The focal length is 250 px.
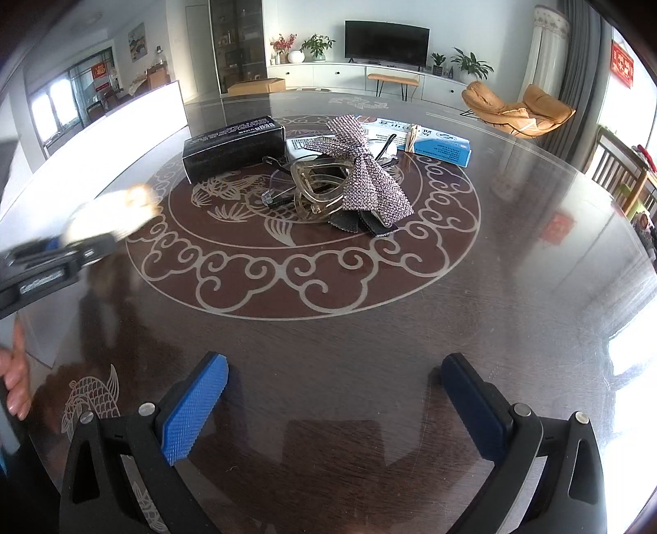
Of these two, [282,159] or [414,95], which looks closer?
[282,159]

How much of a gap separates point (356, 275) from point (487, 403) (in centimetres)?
10.4

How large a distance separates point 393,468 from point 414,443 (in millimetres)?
16

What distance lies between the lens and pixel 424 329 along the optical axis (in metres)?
0.132

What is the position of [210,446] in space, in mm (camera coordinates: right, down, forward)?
(-59, 79, 93)

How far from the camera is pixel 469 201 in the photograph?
20.6 centimetres

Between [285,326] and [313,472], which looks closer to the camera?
[313,472]

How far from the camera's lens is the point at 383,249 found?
166 millimetres

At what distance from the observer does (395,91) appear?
200.6 centimetres

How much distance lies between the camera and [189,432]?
6.7 centimetres

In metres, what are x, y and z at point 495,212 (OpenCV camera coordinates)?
(0.155, -0.066, 0.199)

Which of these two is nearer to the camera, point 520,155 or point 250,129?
point 250,129

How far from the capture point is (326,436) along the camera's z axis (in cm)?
10.0

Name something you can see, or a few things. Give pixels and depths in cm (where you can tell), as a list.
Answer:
- red flower vase (283, 45)
- dark glossy table (513, 312): 13.6 cm
- long white low cabinet (348, 76): 203.0 cm
- orange lounge chair (518, 109)
- pale scroll-and-fish medallion (304, 263): 15.8 cm
- wall-mounted TV (386, 38)

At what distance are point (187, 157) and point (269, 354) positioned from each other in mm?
201

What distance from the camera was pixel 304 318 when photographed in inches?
5.34

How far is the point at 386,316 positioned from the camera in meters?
0.137

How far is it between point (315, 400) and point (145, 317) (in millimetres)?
123
